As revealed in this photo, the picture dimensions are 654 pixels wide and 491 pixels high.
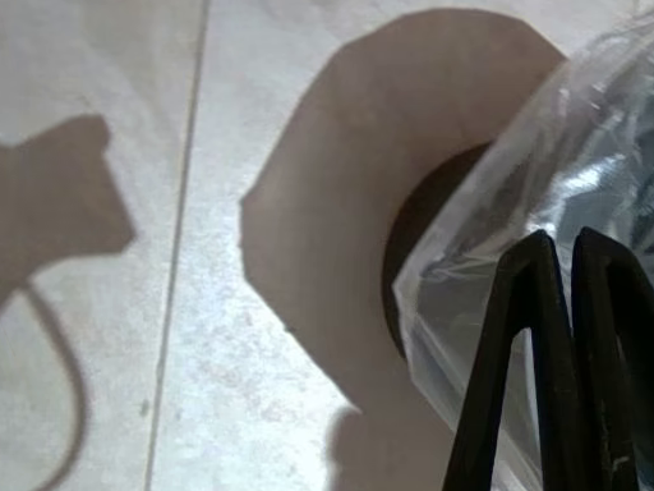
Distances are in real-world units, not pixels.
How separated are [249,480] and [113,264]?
0.165m

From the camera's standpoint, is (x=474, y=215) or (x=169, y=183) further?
(x=169, y=183)

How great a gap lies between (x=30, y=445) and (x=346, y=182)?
0.832 ft

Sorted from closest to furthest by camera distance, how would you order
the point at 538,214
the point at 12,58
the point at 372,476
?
1. the point at 538,214
2. the point at 12,58
3. the point at 372,476

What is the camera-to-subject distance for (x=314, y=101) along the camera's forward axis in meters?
0.567

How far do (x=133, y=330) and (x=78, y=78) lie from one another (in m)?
0.154

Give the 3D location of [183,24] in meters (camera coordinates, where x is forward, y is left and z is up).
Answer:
(0.549, 0.085, 0.135)

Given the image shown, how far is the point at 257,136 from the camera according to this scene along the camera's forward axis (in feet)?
1.839

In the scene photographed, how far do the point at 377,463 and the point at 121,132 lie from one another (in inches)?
10.79

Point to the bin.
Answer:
(422, 215)

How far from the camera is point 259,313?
22.19 inches

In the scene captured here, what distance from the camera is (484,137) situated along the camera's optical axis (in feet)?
1.956

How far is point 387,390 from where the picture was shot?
58.4 cm

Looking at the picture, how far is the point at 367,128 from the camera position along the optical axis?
22.66 inches

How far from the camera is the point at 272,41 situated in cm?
56.1

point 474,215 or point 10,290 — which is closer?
point 474,215

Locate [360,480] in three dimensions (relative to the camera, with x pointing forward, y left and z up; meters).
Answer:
(0.581, -0.024, -0.165)

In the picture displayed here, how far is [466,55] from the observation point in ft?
1.932
